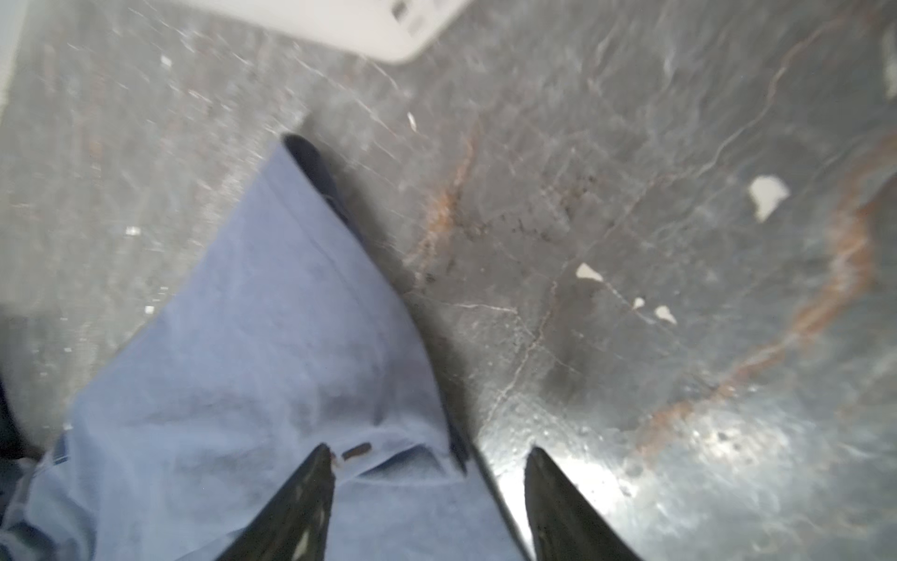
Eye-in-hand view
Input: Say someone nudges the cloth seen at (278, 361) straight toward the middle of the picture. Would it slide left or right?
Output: Right.
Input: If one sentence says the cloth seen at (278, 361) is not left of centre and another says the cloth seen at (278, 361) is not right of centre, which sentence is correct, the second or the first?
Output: The second.
